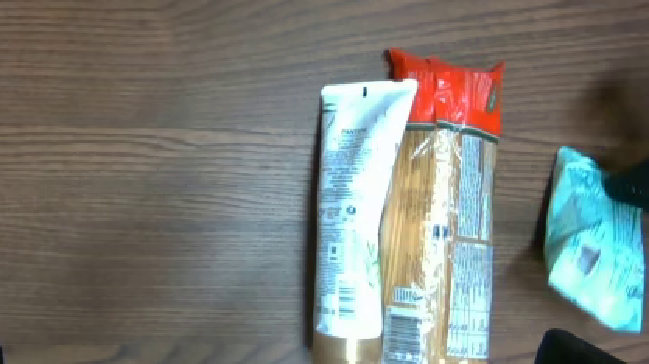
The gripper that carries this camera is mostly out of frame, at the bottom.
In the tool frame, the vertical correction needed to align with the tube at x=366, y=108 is 0.05 m down.
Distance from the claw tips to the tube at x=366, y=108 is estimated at 0.30 m.
